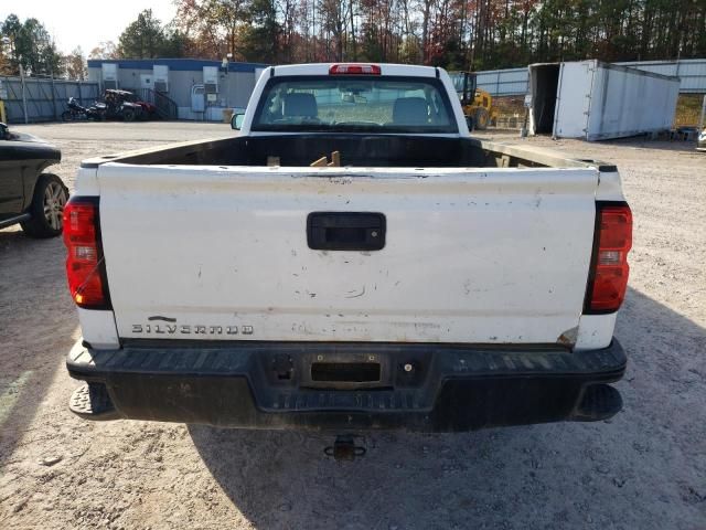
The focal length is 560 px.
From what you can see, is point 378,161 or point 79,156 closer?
point 378,161

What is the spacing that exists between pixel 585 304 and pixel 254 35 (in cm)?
6650

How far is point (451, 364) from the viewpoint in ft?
7.38

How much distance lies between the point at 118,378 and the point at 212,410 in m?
0.39

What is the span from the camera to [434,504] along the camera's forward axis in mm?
2650

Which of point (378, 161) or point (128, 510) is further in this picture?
point (378, 161)

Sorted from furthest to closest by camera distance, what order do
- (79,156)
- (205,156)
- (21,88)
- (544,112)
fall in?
(21,88) → (544,112) → (79,156) → (205,156)

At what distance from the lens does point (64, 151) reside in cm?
1717

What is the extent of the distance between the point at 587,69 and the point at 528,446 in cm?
2264

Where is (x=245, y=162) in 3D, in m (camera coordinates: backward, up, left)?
(-4.57, 0.83, 0.87)

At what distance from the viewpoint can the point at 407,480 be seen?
9.27 ft

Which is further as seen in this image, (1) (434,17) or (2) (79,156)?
(1) (434,17)

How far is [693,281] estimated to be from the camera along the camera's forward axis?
593cm

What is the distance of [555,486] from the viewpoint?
2795 millimetres

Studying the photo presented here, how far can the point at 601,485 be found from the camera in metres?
2.79

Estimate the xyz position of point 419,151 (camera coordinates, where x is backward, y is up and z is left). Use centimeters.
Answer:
(-467, 94, -55)

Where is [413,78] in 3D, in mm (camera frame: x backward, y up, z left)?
(-4832, 1596, -516)

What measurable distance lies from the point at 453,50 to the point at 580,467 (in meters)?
58.5

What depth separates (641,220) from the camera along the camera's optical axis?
8.84 metres

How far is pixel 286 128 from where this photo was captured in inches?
187

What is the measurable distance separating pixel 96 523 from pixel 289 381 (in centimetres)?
110

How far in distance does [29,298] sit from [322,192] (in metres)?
4.23

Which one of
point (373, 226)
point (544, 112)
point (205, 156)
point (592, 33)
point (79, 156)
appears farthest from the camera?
point (592, 33)
